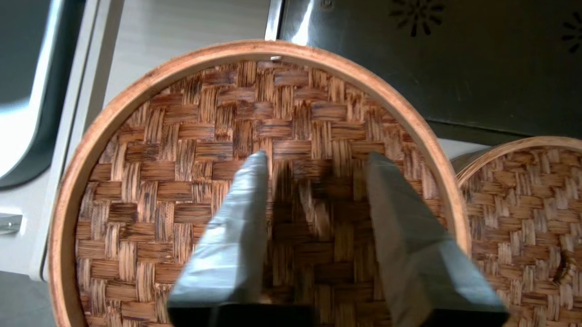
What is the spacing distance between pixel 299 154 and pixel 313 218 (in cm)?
4.0

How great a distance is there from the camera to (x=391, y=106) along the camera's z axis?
7.42 inches

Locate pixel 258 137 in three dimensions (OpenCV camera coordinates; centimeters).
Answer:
(-2.1, -1.7, 18.6)

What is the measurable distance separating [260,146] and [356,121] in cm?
6.5

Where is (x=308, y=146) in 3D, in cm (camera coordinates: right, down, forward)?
(1.0, -1.2, 18.5)

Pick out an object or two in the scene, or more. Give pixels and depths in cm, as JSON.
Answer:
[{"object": "lid", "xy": [205, 136], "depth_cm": 18.9}]

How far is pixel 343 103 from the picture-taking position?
0.196m

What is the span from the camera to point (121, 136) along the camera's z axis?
0.196 metres

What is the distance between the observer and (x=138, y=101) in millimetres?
195

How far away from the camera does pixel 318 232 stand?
0.581 feet

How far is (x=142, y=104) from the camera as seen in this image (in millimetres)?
198

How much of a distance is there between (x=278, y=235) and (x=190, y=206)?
5.7cm

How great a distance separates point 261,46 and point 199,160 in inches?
3.34

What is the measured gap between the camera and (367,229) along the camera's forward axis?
179 millimetres

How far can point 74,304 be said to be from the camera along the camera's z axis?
184 mm
